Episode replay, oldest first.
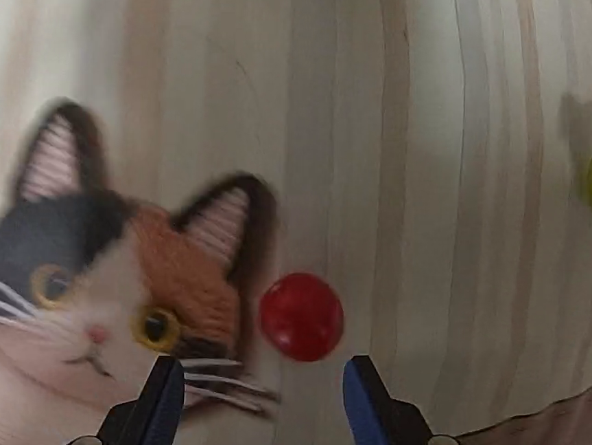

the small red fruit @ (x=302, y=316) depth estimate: 14.7 cm
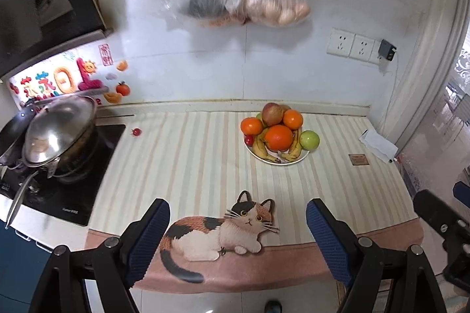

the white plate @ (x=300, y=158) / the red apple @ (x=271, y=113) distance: 14.8 cm
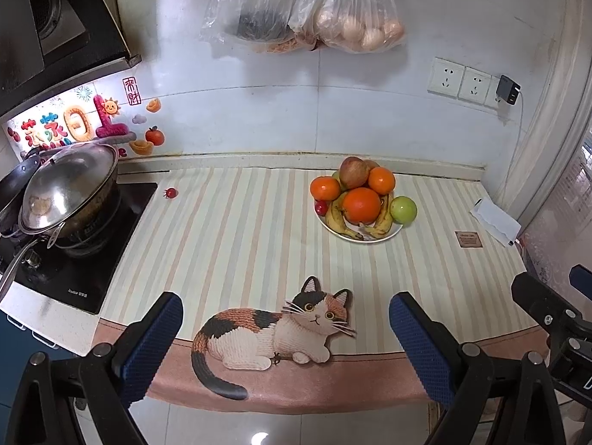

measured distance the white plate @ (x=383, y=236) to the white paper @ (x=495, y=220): 35.7 cm
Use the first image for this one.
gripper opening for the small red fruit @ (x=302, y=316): 3.3 cm
